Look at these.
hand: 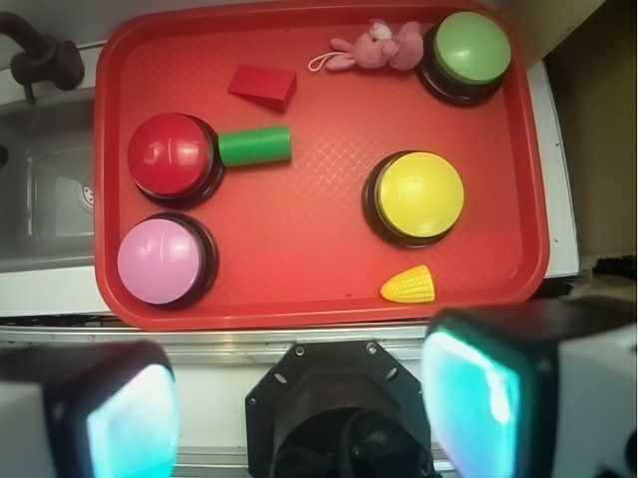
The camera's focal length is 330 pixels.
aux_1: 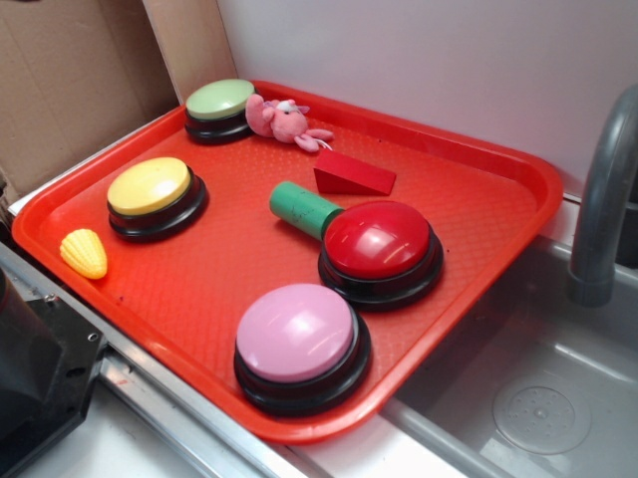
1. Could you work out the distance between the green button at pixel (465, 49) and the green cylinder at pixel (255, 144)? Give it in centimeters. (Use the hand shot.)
20.2 cm
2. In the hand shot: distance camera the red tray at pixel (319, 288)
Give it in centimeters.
29.6 cm
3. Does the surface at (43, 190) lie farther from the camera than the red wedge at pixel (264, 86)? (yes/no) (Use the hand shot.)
yes
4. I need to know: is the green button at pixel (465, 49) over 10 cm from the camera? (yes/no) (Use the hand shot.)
yes
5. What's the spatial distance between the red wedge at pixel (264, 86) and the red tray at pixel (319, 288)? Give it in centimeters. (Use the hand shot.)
18.7 cm
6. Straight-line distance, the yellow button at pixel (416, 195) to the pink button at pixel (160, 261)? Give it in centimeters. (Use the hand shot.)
21.6 cm
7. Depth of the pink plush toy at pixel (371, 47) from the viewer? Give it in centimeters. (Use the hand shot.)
28.0 cm
